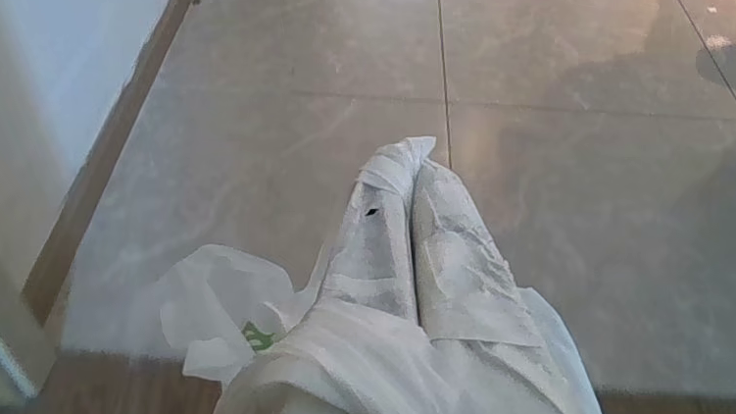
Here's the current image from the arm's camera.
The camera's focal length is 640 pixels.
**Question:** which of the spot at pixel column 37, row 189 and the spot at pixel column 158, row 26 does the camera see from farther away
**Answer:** The spot at pixel column 158, row 26.

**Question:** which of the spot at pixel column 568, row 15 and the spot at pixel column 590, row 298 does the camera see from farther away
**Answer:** The spot at pixel column 568, row 15.

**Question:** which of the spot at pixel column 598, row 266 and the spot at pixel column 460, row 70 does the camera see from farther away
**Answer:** The spot at pixel column 460, row 70.

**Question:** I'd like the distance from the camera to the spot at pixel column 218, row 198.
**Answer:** 42.2 in.

